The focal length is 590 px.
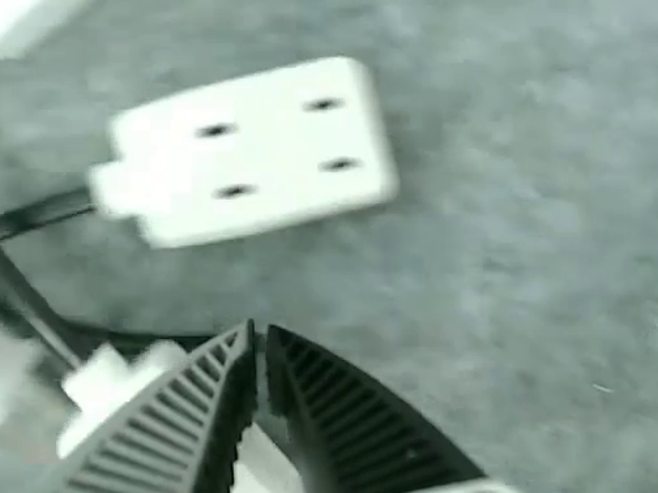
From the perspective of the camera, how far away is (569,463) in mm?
156

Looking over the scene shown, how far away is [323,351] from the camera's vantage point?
11.5cm

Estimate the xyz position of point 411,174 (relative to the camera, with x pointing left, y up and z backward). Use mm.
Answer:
(-20, 17, -142)

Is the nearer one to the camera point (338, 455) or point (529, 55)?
point (338, 455)

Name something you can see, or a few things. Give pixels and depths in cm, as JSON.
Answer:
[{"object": "white plug", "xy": [110, 378], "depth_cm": 12.5}, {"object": "four-slot socket", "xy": [252, 150], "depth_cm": 11.4}]

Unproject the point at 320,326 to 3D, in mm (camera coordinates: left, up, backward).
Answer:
(2, -19, -140)

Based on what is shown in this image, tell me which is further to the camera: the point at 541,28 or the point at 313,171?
the point at 541,28

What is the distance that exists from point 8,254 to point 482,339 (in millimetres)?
112

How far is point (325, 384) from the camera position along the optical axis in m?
0.106

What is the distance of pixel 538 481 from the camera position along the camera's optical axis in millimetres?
155

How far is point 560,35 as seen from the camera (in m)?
0.146

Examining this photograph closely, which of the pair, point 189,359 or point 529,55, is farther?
point 529,55

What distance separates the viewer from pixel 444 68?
0.463ft

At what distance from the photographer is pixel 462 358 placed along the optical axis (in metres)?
0.148

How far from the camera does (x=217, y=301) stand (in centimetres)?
13.5

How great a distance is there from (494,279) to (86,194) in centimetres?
9.8

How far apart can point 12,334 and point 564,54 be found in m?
0.145

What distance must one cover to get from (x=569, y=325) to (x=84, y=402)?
0.117 metres
